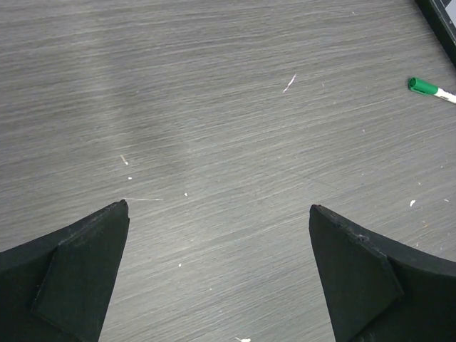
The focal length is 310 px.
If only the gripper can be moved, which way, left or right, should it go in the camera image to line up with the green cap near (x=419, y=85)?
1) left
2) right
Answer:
2
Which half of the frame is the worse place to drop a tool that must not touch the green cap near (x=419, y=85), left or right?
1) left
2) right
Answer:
2
